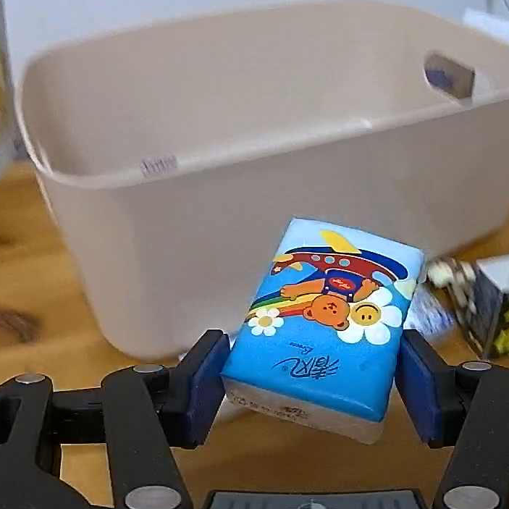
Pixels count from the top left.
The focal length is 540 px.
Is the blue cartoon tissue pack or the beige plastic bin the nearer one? blue cartoon tissue pack
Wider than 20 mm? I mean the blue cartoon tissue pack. yes
